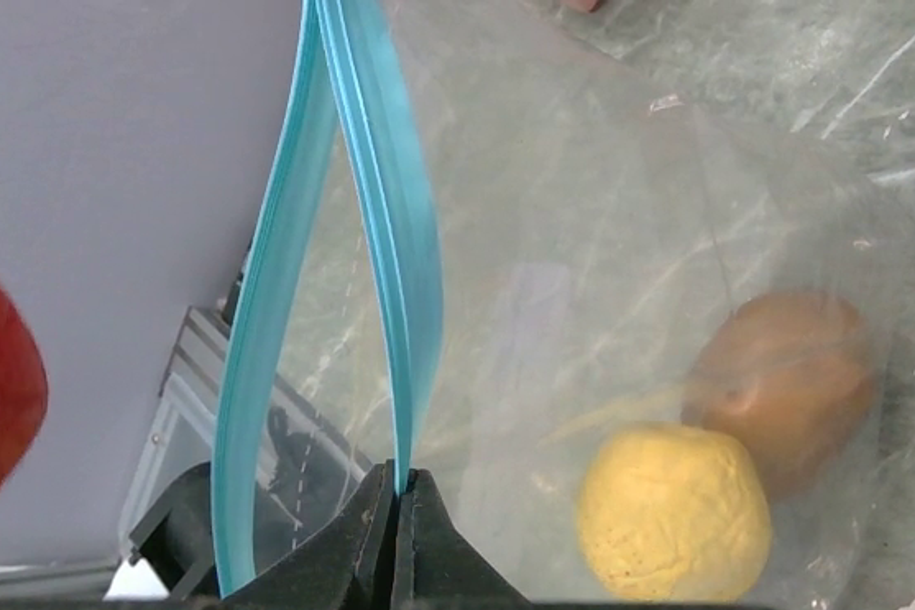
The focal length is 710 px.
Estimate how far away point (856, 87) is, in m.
0.316
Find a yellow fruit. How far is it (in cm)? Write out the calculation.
Pixel: (674, 508)
Endpoints: (579, 512), (767, 512)
Apparent size = 767 - 579 = 188 px
Physical size ≈ 6.6 cm
Distance = focal length × physical size / apparent size = 710 × 6.6 / 188 = 24.9 cm
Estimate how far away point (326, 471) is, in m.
0.519
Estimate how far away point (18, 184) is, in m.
0.519
